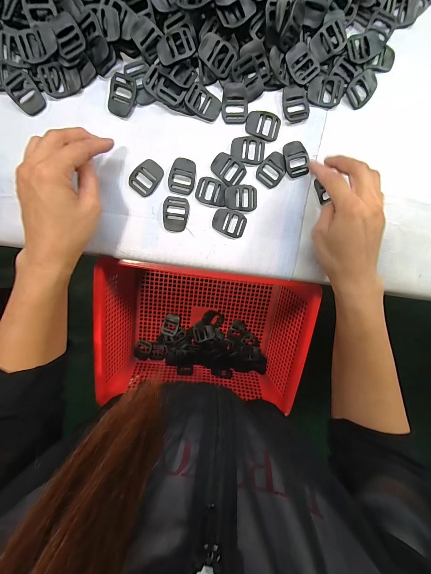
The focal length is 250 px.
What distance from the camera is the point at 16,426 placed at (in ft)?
0.75

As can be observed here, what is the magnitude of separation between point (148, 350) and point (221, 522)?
1.050 ft

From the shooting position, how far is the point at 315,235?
25.7cm

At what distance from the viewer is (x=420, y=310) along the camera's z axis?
1.36 m

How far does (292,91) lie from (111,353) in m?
0.42

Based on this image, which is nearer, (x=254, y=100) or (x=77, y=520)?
(x=77, y=520)

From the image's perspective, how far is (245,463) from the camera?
20.7 cm

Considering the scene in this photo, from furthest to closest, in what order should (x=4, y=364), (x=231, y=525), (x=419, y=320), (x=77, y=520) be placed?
(x=419, y=320) > (x=4, y=364) > (x=231, y=525) > (x=77, y=520)

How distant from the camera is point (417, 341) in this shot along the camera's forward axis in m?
1.40

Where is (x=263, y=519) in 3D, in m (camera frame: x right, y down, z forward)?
(0.034, 0.163, 0.173)

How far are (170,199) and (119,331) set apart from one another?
22.9 cm

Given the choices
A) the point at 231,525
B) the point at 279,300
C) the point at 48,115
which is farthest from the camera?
the point at 279,300

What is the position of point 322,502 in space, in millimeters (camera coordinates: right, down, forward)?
(87, 175, 200)

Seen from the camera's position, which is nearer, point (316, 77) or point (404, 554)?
point (404, 554)

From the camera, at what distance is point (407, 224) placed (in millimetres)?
306

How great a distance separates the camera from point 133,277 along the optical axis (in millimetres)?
403

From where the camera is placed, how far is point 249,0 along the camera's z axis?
243 millimetres

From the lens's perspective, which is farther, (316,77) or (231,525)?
(316,77)

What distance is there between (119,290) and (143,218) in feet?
0.45

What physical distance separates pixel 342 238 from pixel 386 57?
23.8 centimetres

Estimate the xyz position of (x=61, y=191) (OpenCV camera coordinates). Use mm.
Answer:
(-130, -80, 208)

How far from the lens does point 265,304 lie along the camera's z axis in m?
0.45

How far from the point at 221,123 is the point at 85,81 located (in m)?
0.15
